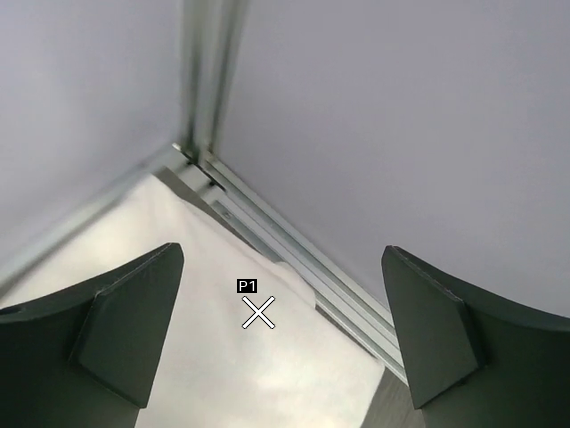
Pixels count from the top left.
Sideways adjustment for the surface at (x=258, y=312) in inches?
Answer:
0.8 inches to the left.
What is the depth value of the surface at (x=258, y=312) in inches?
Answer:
Around 11.2 inches.
